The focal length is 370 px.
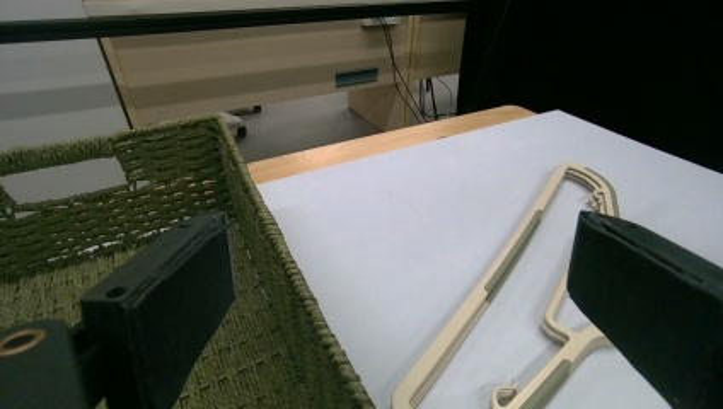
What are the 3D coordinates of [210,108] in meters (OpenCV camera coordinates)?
(-0.562, -0.358, 1.382)

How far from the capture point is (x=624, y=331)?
0.077 m

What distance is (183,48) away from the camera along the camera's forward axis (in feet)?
4.064

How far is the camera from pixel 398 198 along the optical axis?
17.44 inches

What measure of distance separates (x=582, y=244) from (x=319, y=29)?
1488 mm

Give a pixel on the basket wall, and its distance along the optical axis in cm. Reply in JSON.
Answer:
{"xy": [256, 212], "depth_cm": 23.3}

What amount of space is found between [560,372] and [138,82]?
1.415 metres

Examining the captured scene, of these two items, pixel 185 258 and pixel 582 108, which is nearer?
pixel 185 258

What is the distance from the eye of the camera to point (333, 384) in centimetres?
16.6

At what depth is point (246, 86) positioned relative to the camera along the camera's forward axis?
1.397 metres

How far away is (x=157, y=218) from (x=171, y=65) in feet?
3.612

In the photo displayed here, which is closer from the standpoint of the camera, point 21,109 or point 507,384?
point 507,384

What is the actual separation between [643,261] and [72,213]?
0.398 metres

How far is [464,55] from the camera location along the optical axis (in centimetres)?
146.7

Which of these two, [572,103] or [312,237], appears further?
[572,103]

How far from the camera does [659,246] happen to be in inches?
2.85

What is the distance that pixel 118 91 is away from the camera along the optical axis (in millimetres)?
1185

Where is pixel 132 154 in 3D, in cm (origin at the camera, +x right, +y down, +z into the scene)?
(-20.0, -4.3, 32.1)

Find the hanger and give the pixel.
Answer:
(502, 273)
